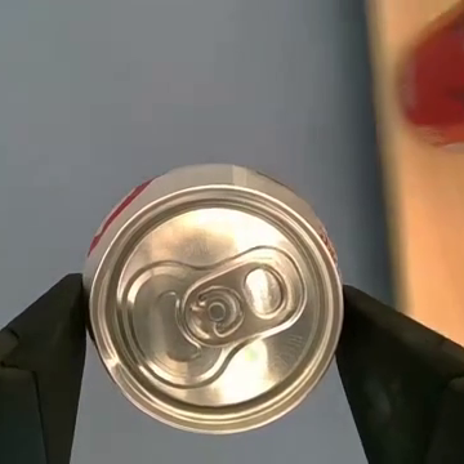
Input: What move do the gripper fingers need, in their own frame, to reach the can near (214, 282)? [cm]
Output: left by 0.2 / up by 1.2 / back by 1.1
